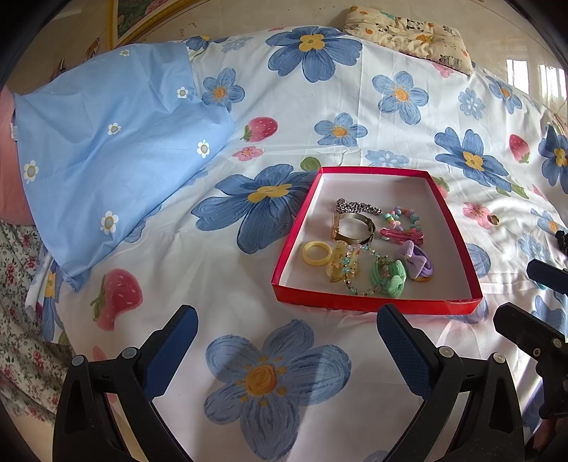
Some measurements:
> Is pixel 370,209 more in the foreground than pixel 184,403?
nope
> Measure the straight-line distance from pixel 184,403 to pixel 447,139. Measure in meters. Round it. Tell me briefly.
About 0.82 metres.
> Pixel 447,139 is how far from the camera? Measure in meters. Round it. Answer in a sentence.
Pixel 447,139 sits about 0.48 metres away.
